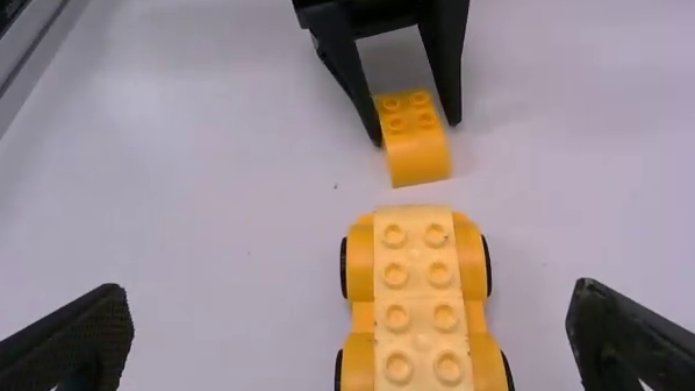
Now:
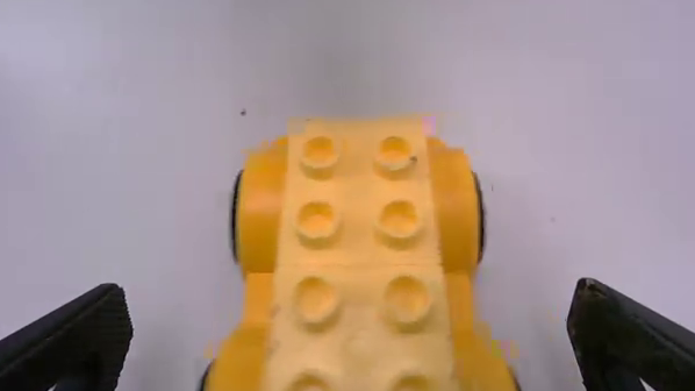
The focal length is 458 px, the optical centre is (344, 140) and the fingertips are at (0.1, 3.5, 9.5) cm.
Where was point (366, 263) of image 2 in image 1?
[423, 297]
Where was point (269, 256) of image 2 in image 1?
[368, 292]
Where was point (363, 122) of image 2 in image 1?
[415, 213]
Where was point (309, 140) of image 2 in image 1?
[386, 226]
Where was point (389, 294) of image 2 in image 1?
[436, 314]
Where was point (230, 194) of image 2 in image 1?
[339, 252]
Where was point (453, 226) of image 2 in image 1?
[470, 273]
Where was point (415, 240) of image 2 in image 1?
[448, 284]
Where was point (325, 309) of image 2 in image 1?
[402, 322]
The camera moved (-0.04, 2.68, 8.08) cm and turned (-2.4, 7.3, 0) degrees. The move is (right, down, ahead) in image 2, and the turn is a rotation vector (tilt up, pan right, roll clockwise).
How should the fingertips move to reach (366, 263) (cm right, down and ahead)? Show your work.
Same point in image 1: (423, 297)
Lens distortion: small, but the point shifts too little to triangulate reliably
Depth ≈ 8.6 cm
Right of the camera = (x - centre x) · depth / focal length = (366 - 344) · 8.6 / 458 = 0.4 cm
Down from the camera = (y - centre y) · depth / focal length = (263 - 140) · 8.6 / 458 = 2.3 cm
From the fingertips = (right, down, depth) - fingertips = (0.4, 2.3, 8.6) - (0.1, 3.5, 9.5) = (0.3, -1.2, -0.9) cm
Is that point where the fingertips would close? maybe
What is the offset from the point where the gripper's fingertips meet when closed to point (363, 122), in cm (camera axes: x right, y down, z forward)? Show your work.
Same point in image 1: (415, 213)
Lens distortion: small
Corrected for the turn = (415, 213) rotated by (2.4, -7.3, 0) degrees = (356, 193)
Parallax in y = 193 - 122 = 71 px
Pixels from centre = 193 - 140 = 53 px
Depth = (focal length · move down - pixels from centre · move ahead) / parallax = (458 · 2.68 - 53 · 8.08) / 71 = (1227.44 - 428.24) / 71 = 799.2 / 71 = 11.3 cm
Right of the camera = (x - centre x) · depth / focal length = (363 - 344) · 11.3 / 458 = 0.5 cm
Down from the camera = (y - centre y) · depth / focal length = (122 - 140) · 11.3 / 458 = -0.4 cm
From the fingertips = (right, down, depth) - fingertips = (0.5, -0.4, 11.3) - (0.1, 3.5, 9.5) = (0.4, -3.9, 1.8) cm
Is that point where the fingertips would close? no
